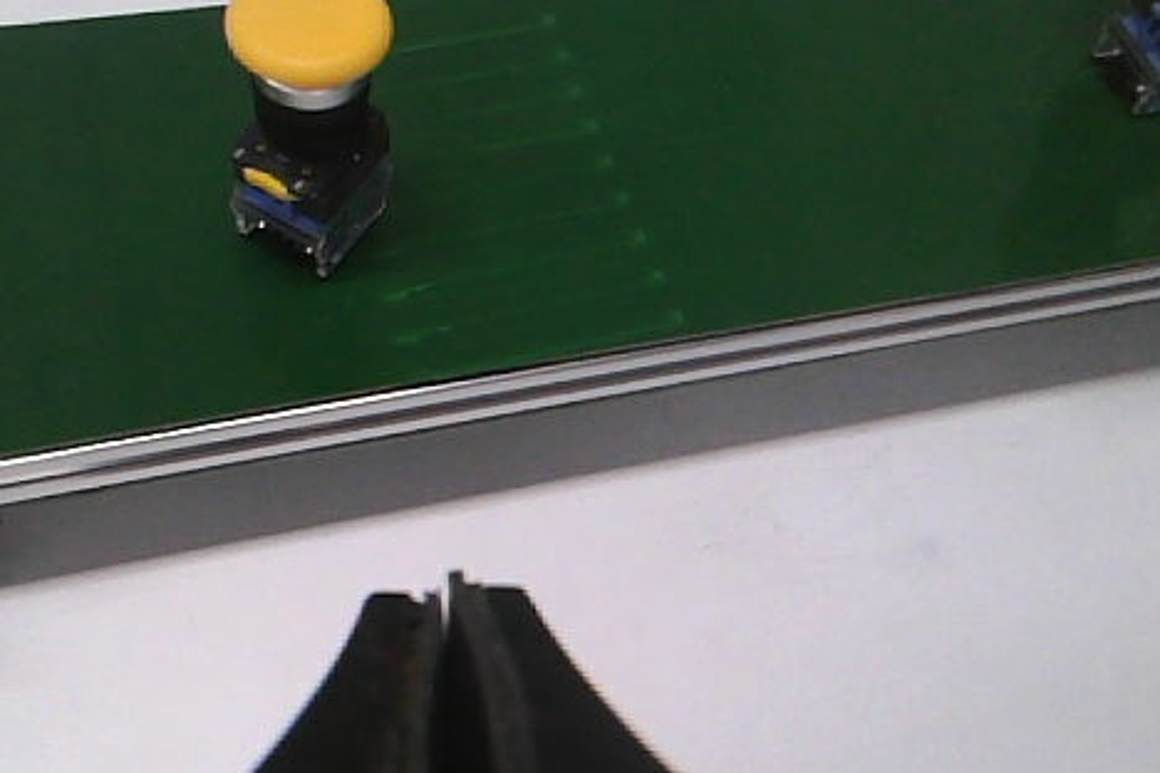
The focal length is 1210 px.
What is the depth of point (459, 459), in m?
0.388
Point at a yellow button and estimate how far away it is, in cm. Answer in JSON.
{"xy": [306, 23], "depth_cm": 27.6}
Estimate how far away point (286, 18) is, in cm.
27.7
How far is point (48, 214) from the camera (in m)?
0.337
